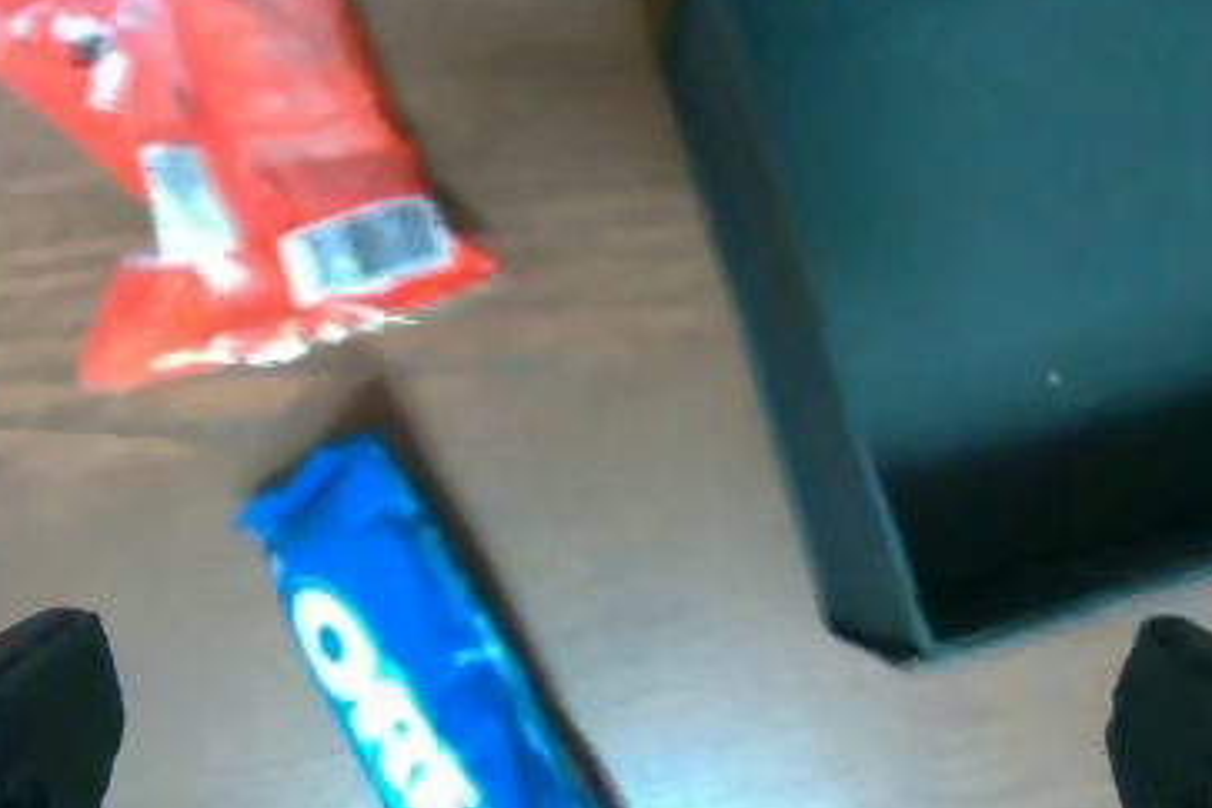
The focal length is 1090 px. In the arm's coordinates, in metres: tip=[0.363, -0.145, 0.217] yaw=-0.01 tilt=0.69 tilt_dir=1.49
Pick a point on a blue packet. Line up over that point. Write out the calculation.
Blue packet: at (489, 802)
Where the gripper would land: (559, 583)
Gap right in the picture ≈ -0.016 m
Gap up in the picture ≈ -0.051 m
Picture right, in the arm's axes = (cos(yaw), sin(yaw)) = (cos(-0.01), sin(-0.01)) = (1.000, -0.010)
Picture up, in the arm's axes = (-sin(yaw), cos(yaw)) = (0.010, 1.000)
Move = gap right · picture right + gap up · picture up = -0.016 · (1.000, -0.010) + (-0.051) · (0.010, 1.000) = (-0.017, -0.051) m
New position = tip + move = (0.363, -0.145) + (-0.017, -0.051) = (0.346, -0.196) m
Distance to move = √((-0.017)² + (-0.051)²) = 0.054 m
Lined up already (within 0.02 m)? 0.054 ≥ 0.02, so no
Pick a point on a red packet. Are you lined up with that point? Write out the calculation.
Red packet: at (178, 41)
Where the gripper would land: (559, 583)
Gap right in the picture ≈ -0.108 m
Gap up in the picture ≈ 0.144 m
Picture right, in the arm's axes = (cos(yaw), sin(yaw)) = (cos(-0.01), sin(-0.01)) = (1.000, -0.010)
Picture up, in the arm's axes = (-sin(yaw), cos(yaw)) = (0.010, 1.000)
Move = gap right · picture right + gap up · picture up = -0.108 · (1.000, -0.010) + 0.144 · (0.010, 1.000) = (-0.107, 0.145) m
New position = tip + move = (0.363, -0.145) + (-0.107, 0.145) = (0.256, 0.000) m
Distance to move = √((-0.107)² + 0.145²) = 0.180 m
Lined up (within 0.02 m)? 0.180 ≥ 0.02, so no
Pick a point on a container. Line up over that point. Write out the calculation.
Container: at (1173, 282)
Where the gripper would land: (559, 583)
Gap right in the picture ≈ 0.189 m
Gap up in the picture ≈ 0.092 m
Picture right, in the arm's axes = (cos(yaw), sin(yaw)) = (cos(-0.01), sin(-0.01)) = (1.000, -0.010)
Picture up, in the arm's axes = (-sin(yaw), cos(yaw)) = (0.010, 1.000)
Move = gap right · picture right + gap up · picture up = 0.189 · (1.000, -0.010) + 0.092 · (0.010, 1.000) = (0.190, 0.090) m
New position = tip + move = (0.363, -0.145) + (0.190, 0.090) = (0.553, -0.055) m
Distance to move = √(0.190² + 0.090²) = 0.210 m
Lined up already (within 0.02 m)? 0.210 ≥ 0.02, so no
